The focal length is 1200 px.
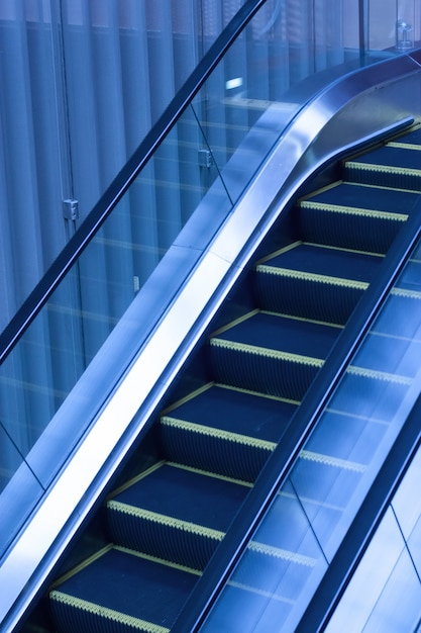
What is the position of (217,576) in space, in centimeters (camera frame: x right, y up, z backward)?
(3, -93, -427)

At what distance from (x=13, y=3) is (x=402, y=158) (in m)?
2.42

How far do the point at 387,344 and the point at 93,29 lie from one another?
362cm

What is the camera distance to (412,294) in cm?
480

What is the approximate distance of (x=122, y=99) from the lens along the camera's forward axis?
7.75 meters

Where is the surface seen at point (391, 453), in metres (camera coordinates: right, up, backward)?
(0.69, -0.52, -4.56)

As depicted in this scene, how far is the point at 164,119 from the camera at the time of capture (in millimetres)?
5863

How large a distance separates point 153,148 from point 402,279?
5.09 feet

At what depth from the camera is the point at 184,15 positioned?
8094mm

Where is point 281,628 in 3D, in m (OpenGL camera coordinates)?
(0.26, -1.13, -4.36)

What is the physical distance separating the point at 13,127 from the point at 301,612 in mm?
3787

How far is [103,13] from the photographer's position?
24.6 ft

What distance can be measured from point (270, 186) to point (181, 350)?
3.58 feet

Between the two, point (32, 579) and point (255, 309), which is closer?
point (32, 579)

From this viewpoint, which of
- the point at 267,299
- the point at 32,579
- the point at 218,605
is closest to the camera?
the point at 218,605

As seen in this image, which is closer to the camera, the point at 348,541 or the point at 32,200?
the point at 348,541

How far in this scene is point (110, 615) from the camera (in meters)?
4.89

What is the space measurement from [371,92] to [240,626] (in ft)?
11.6

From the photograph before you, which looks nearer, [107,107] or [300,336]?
[300,336]

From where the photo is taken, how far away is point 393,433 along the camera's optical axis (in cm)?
466

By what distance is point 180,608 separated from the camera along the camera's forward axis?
4.85 meters

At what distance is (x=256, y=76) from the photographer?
6586 millimetres

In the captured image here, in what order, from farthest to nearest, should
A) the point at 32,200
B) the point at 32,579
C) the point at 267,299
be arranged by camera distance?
the point at 32,200
the point at 267,299
the point at 32,579
